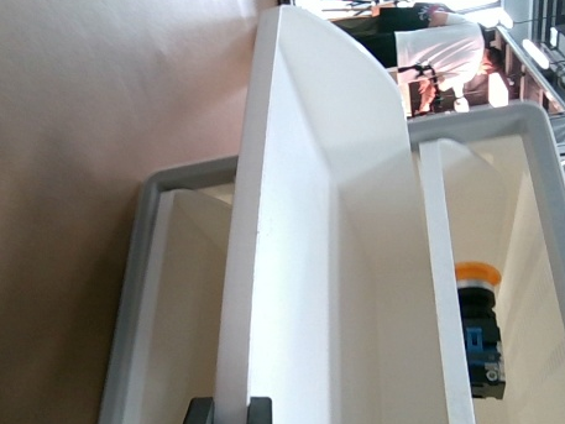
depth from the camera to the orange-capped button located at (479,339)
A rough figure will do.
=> Depth: 28 centimeters.
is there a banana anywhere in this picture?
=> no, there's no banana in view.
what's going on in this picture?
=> a gripper is at the edge of a white container with a grey-rimmed bin around it, an orange and black part lies off to the right, and a person is in the background.
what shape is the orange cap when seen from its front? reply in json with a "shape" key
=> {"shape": "round"}
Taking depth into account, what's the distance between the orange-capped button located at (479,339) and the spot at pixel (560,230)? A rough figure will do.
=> About 8 centimeters.
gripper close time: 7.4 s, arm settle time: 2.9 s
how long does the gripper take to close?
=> the gripper takes 7.4 s to close.
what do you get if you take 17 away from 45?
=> 45 minus 17 is 28.
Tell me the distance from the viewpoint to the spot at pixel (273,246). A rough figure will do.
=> It's about 23 centimeters away.
